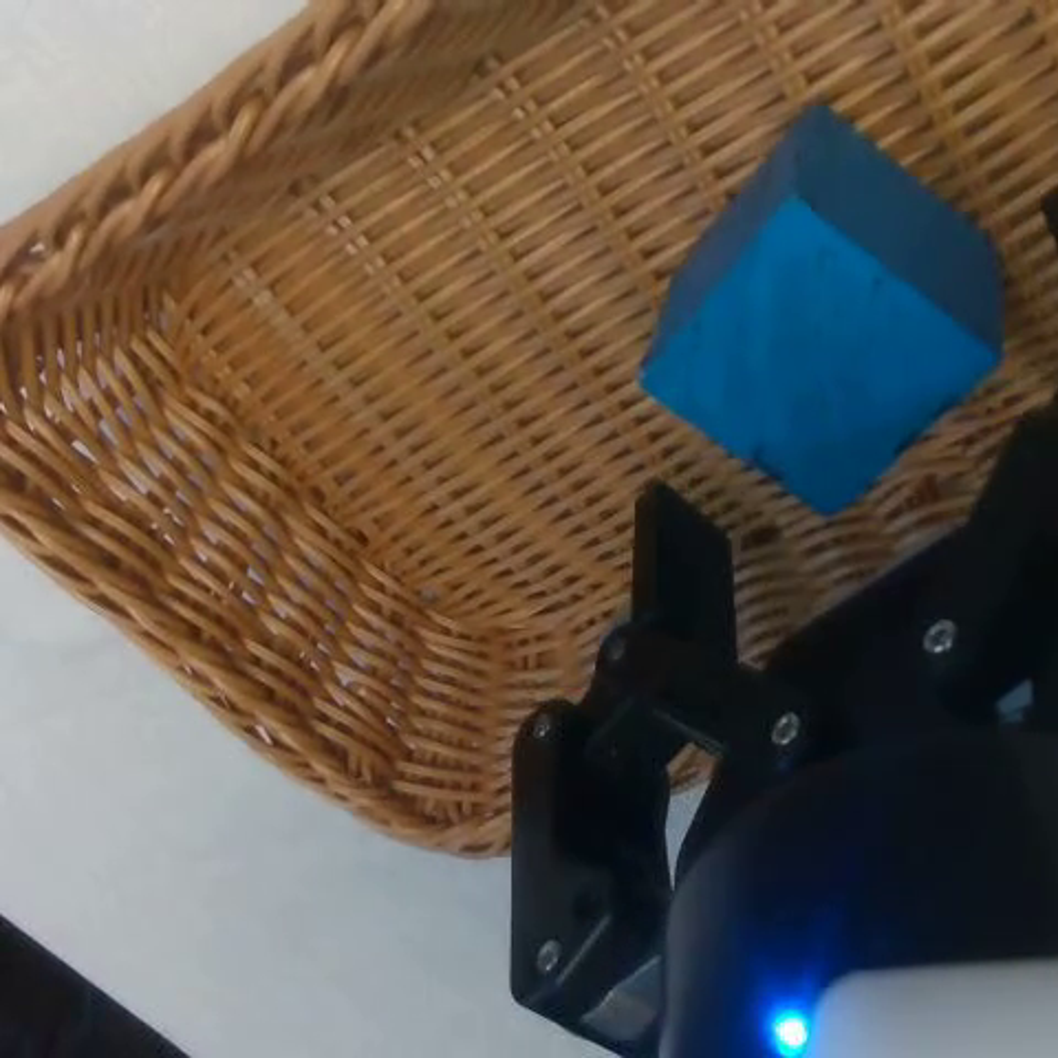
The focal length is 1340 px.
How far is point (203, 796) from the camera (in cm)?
45.5
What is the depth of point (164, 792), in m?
0.46
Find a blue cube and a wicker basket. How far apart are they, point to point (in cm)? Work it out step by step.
Blue cube: at (827, 336), depth ~ 24.1 cm
Wicker basket: at (267, 444), depth ~ 33.9 cm
Gap across the image ~ 13.3 cm
Depth gap = 33.9 - 24.1 = 9.8 cm
Total distance = sqrt(gap across the image**2 + depth gap**2) = sqrt(13.3**2 + 9.8**2) = 16.5 cm
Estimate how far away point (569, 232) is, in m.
0.29
